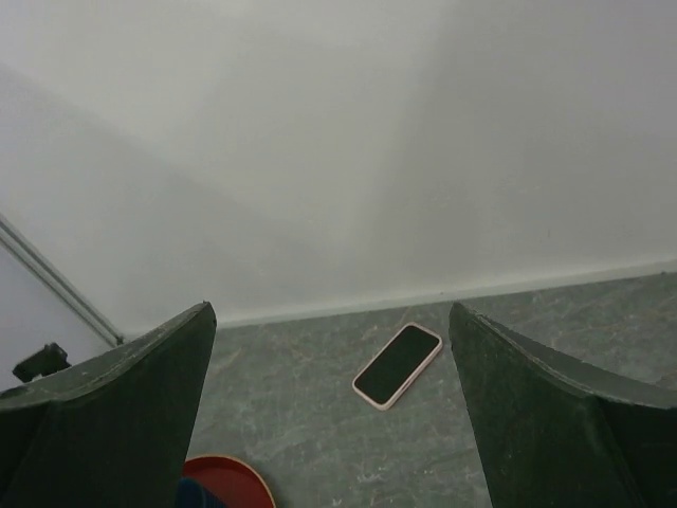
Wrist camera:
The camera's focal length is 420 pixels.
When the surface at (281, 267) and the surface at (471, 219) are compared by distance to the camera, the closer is the surface at (471, 219).
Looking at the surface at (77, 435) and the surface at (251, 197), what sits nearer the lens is the surface at (77, 435).
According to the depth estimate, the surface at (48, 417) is 6.4 centimeters from the camera.
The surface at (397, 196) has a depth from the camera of 65.2 centimeters.
